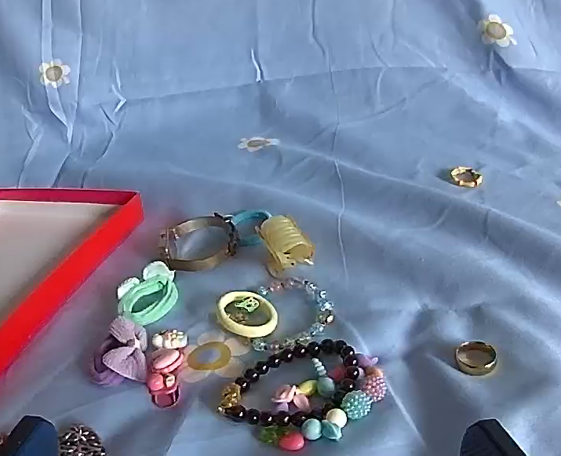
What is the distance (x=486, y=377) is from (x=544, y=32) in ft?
1.65

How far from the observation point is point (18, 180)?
57.6 centimetres

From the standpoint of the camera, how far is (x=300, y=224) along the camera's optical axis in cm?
36.1

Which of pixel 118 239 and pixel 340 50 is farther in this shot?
pixel 340 50

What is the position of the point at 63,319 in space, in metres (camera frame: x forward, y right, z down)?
(0.307, -0.150, 0.061)

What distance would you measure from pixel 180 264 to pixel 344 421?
180 mm

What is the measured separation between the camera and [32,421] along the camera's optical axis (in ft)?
0.30

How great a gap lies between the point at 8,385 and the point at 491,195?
39.0cm

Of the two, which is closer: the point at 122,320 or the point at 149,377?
the point at 149,377

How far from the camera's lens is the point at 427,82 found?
532 mm

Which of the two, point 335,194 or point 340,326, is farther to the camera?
point 335,194

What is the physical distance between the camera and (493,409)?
7.63 inches

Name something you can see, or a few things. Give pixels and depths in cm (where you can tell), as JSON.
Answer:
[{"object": "dark bead bracelet", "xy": [296, 385]}, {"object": "silver chain", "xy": [78, 453]}, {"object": "metal bangle", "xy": [199, 241]}, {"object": "empty red tray", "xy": [27, 328], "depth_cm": 28.5}, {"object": "wide blue sheet", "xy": [325, 56], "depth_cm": 57.3}]

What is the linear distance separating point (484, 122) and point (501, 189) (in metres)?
0.14

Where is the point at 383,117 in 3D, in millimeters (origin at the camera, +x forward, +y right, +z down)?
(523, 115, -125)

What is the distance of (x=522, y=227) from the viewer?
0.31m

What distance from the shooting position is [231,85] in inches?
23.41

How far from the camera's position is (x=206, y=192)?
0.42 meters
